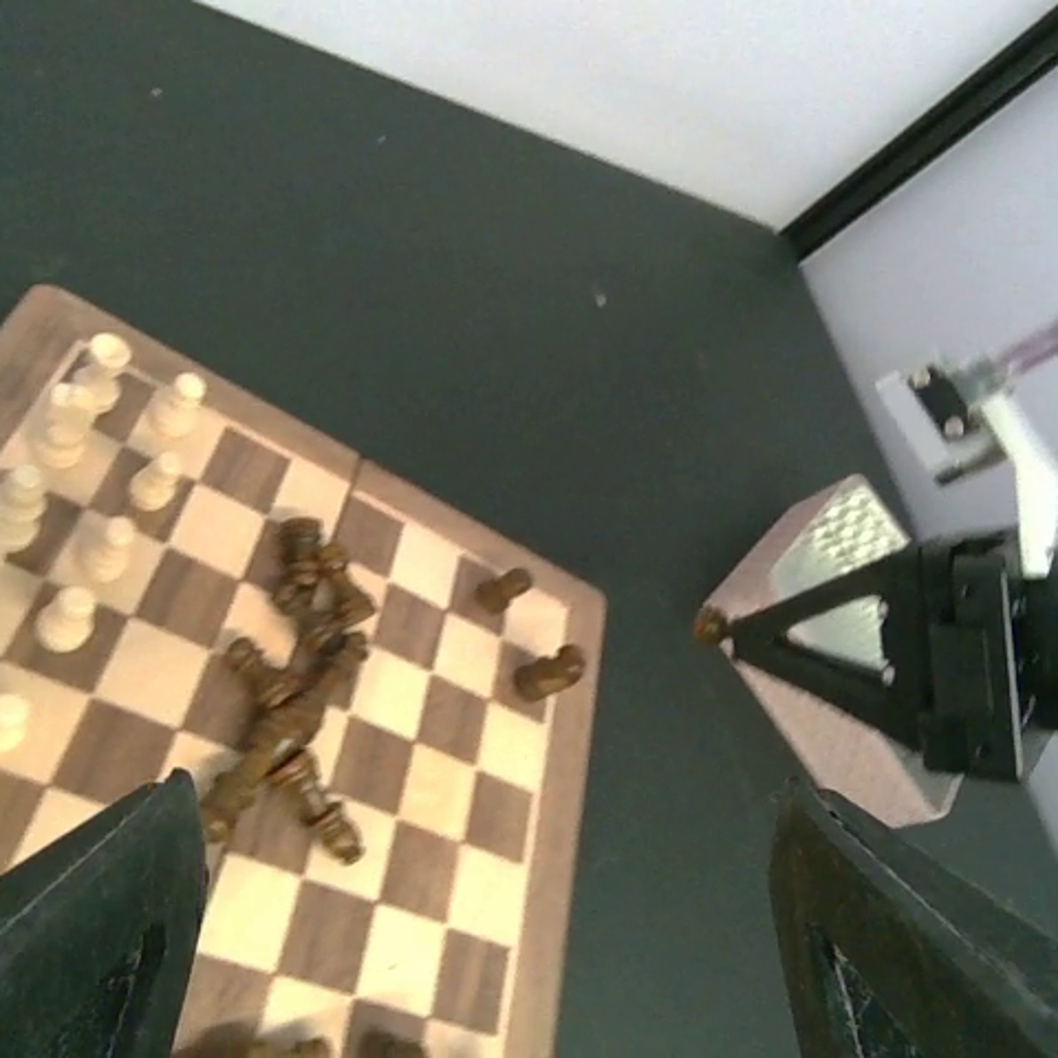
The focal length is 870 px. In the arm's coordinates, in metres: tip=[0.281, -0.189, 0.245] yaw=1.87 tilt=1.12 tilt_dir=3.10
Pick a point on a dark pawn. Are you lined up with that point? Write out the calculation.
Dark pawn: at (543, 677)
Going straight down, the gripper lands at: (50, 980)
Error right in the picture ≈ 0.155 m
Error up in the picture ≈ 0.122 m
Picture right, in the arm's axes = (cos(yaw), sin(yaw)) = (cos(1.87), sin(1.87)) = (-0.295, 0.956)
Picture up, in the arm's axes = (-sin(yaw), cos(yaw)) = (-0.956, -0.295)
Move = error right · picture right + error up · picture up = 0.155 · (-0.295, 0.956) + 0.122 · (-0.956, -0.295) = (-0.162, 0.112) m
Goal = tip + move = (0.281, -0.189) + (-0.162, 0.112) = (0.119, -0.077) m
Distance to move = √((-0.162)² + 0.112²) = 0.197 m
Lined up (within 0.02 m)? 0.197 ≥ 0.02, so no
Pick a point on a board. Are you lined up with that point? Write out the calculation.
Board: at (430, 942)
Going straight down, the gripper lands at: (50, 980)
Error right in the picture ≈ 0.119 m
Error up in the picture ≈ 0.019 m
Picture right, in the arm's axes = (cos(yaw), sin(yaw)) = (cos(1.87), sin(1.87)) = (-0.295, 0.956)
Picture up, in the arm's axes = (-sin(yaw), cos(yaw)) = (-0.956, -0.295)
Move = error right · picture right + error up · picture up = 0.119 · (-0.295, 0.956) + 0.019 · (-0.956, -0.295) = (-0.053, 0.108) m
Goal = tip + move = (0.281, -0.189) + (-0.053, 0.108) = (0.228, -0.081) m
Distance to move = √((-0.053)² + 0.108²) = 0.120 m
Lined up (within 0.02 m)? 0.120 ≥ 0.02, so no
